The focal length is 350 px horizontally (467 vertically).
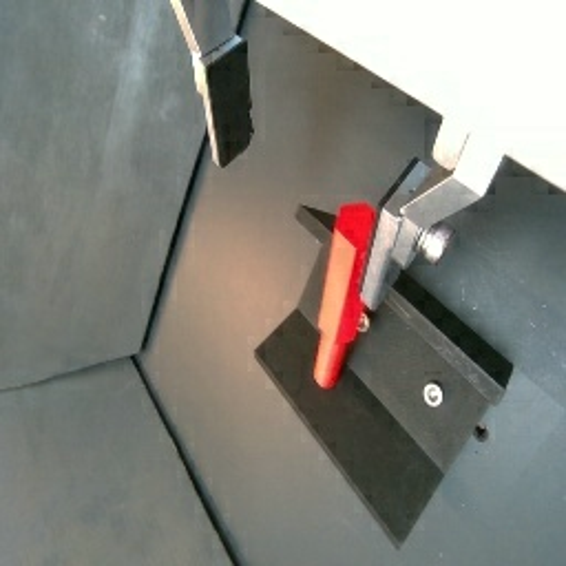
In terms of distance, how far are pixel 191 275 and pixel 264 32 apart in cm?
17.3

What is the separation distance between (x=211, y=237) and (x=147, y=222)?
69 mm

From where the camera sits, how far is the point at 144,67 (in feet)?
0.96

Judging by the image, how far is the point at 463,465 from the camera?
7.48 inches

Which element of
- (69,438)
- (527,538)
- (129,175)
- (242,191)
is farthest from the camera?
(69,438)

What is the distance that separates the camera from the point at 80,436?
358 mm

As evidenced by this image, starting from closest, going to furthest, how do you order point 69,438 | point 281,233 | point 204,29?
point 204,29, point 281,233, point 69,438

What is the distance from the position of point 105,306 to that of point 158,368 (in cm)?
7.4

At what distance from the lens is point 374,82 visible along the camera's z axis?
0.22 m

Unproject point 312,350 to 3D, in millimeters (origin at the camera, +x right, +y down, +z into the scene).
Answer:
(24, 34, 233)

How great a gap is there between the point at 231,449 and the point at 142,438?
0.11 m

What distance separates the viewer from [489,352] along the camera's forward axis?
0.554 feet

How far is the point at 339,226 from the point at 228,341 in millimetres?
183

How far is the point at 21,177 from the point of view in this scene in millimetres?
322

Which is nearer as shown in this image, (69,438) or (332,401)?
(332,401)

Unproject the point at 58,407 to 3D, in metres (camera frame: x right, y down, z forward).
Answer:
(-0.240, 0.104, 0.376)

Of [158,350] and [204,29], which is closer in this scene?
[204,29]

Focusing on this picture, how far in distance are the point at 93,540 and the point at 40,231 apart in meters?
0.23

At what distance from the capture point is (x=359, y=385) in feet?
0.71

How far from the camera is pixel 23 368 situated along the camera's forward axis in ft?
1.27

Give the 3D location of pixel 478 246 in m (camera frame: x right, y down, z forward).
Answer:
(0.109, -0.015, 0.185)

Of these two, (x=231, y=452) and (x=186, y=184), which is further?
(x=186, y=184)

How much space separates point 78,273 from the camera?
35.0 cm
